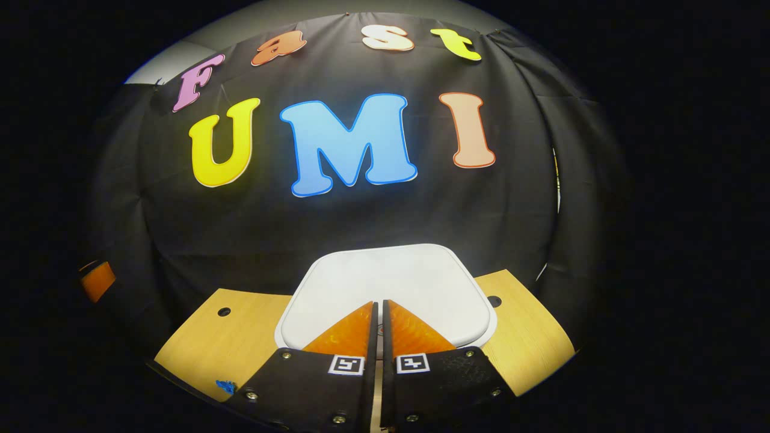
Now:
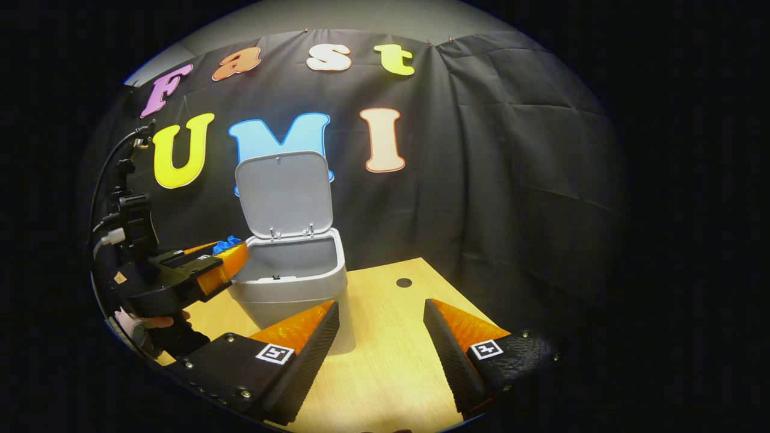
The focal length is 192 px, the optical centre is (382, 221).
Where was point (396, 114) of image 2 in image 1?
[478, 100]
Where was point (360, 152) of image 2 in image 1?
[445, 143]
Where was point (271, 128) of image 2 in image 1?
[334, 111]
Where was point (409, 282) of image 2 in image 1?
[498, 301]
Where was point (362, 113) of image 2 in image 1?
[441, 97]
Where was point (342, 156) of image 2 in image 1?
[425, 147]
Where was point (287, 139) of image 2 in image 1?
[357, 124]
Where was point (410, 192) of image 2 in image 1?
[500, 193]
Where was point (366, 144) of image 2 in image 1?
[451, 133]
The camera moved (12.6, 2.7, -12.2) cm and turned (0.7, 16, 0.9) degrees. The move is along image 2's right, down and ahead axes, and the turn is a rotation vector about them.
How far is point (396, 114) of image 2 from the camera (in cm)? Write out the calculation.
In image 1: (478, 100)
Lens distortion: too large to triangulate
Depth by eye ≈ 67.8 cm
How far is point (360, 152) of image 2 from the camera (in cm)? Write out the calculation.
In image 1: (445, 143)
Lens distortion: too large to triangulate
Depth by eye ≈ 66.9 cm
